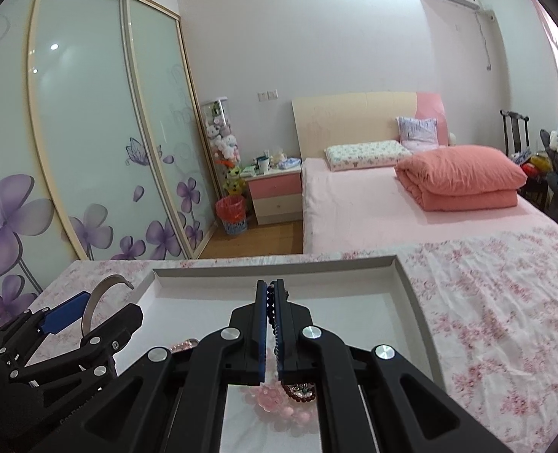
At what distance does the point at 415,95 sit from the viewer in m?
1.671

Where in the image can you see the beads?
[271, 304]

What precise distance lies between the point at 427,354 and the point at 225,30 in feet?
8.306

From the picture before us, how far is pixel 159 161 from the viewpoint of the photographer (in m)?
1.406

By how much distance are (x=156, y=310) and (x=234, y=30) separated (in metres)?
2.387

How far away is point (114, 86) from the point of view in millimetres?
960

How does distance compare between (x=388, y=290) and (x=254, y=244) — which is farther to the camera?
(x=254, y=244)

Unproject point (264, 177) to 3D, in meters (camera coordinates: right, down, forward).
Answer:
(-0.119, -0.404, 1.903)

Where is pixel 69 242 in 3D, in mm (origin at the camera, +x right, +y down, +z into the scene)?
(-878, 66, 689)

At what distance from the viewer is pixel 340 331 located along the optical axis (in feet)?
0.687

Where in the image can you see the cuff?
(99, 289)

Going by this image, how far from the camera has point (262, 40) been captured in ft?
5.425

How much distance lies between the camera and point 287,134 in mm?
2062

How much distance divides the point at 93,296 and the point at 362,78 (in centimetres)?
231.3

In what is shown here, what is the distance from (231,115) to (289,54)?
80.6 centimetres

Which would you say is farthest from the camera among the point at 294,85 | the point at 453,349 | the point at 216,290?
the point at 294,85

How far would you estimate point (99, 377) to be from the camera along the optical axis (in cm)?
6.4

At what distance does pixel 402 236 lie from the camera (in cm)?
85.0

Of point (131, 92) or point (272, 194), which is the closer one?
point (131, 92)
